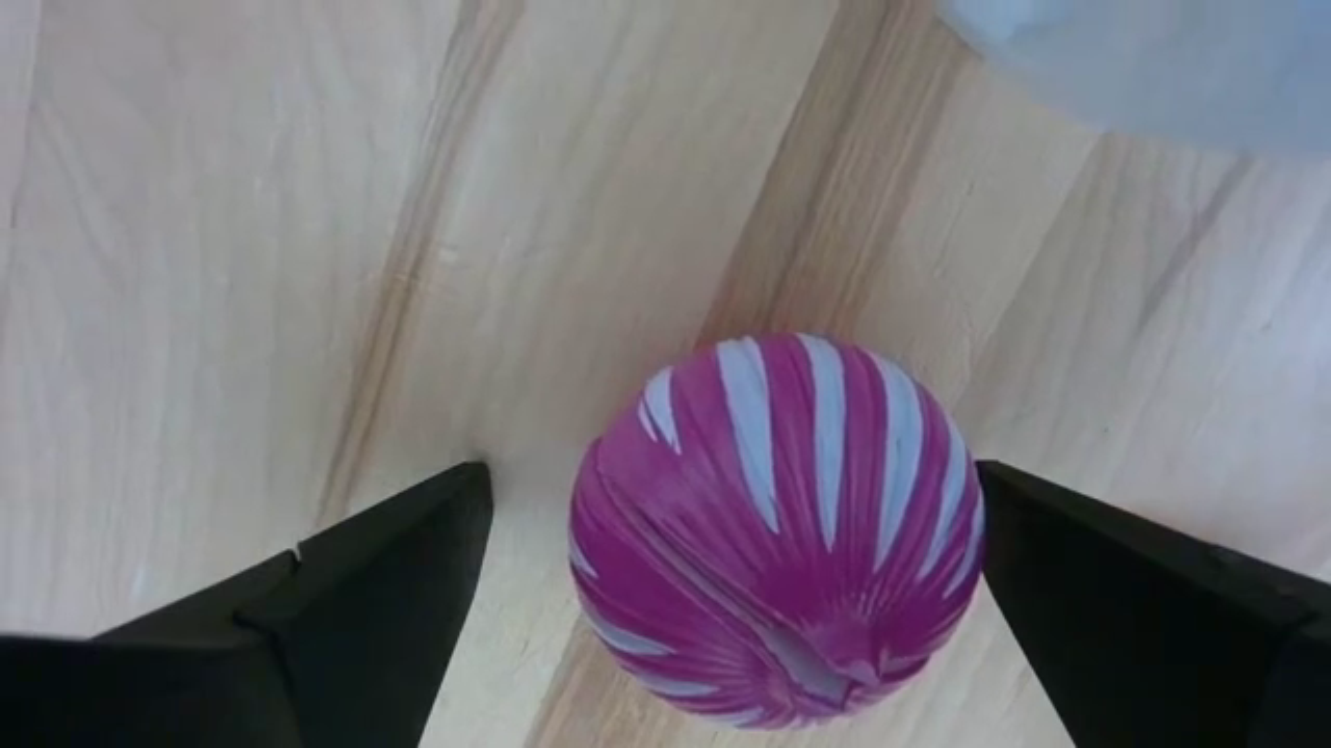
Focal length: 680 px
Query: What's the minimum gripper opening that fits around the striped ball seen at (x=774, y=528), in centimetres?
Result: about 4.8 cm
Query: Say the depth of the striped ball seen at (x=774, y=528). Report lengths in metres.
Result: about 0.076 m
